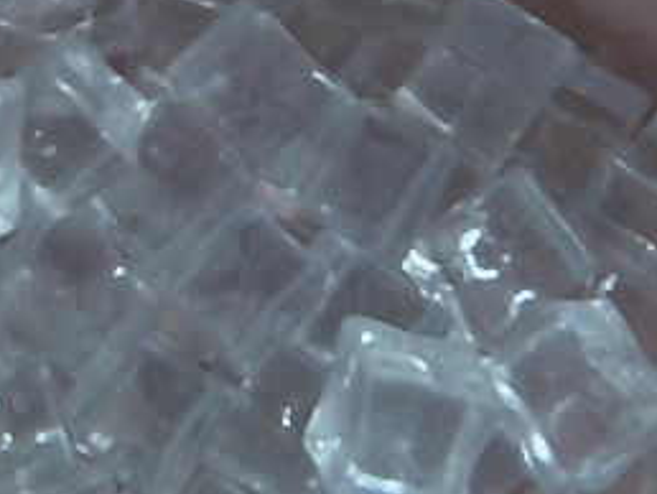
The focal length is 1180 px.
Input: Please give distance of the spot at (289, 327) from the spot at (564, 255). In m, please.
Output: 0.048
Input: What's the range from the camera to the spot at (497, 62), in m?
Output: 0.196
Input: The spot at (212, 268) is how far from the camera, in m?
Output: 0.193
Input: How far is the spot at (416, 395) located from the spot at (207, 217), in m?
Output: 0.044
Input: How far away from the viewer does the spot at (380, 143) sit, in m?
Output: 0.194
